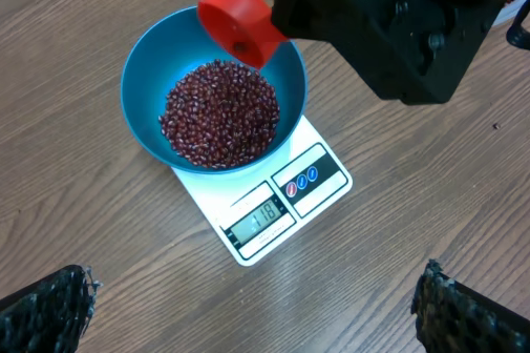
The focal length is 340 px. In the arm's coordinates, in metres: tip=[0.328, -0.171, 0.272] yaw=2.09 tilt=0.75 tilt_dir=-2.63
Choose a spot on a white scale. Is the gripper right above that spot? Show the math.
White scale: at (260, 201)
Going straight down, the gripper lands at: (251, 272)
Error right in the picture ≈ 0.009 m
Error up in the picture ≈ 0.072 m
Picture right, in the arm's axes = (cos(yaw), sin(yaw)) = (cos(2.09), sin(2.09)) = (-0.496, 0.868)
Picture up, in the arm's axes = (-sin(yaw), cos(yaw)) = (-0.868, -0.496)
Move = error right × picture right + error up × picture up = 0.009 × (-0.496, 0.868) + 0.072 × (-0.868, -0.496) = (-0.067, -0.028) m
New position = tip + move = (0.328, -0.171) + (-0.067, -0.028) = (0.261, -0.199) m
Distance to move = √((-0.067)² + (-0.028)²) = 0.073 m
Lined up (within 0.02 m)? 0.073 ≥ 0.02, so no
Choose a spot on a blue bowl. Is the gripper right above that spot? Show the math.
Blue bowl: at (176, 47)
Going straight down, the gripper lands at: (251, 272)
Error right in the picture ≈ -0.079 m
Error up in the picture ≈ 0.220 m
Picture right, in the arm's axes = (cos(yaw), sin(yaw)) = (cos(2.09), sin(2.09)) = (-0.496, 0.868)
Picture up, in the arm's axes = (-sin(yaw), cos(yaw)) = (-0.868, -0.496)
Move = error right × picture right + error up × picture up = -0.079 × (-0.496, 0.868) + 0.220 × (-0.868, -0.496) = (-0.152, -0.178) m
New position = tip + move = (0.328, -0.171) + (-0.152, -0.178) = (0.176, -0.349) m
Distance to move = √((-0.152)² + (-0.178)²) = 0.234 m
Lined up (within 0.02 m)? 0.234 ≥ 0.02, so no
